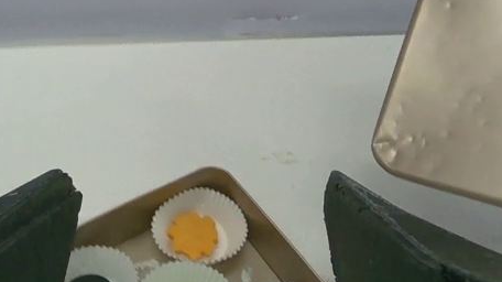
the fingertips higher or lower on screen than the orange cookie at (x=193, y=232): higher
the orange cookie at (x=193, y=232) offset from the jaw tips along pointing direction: 105 mm
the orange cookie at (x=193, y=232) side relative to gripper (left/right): left
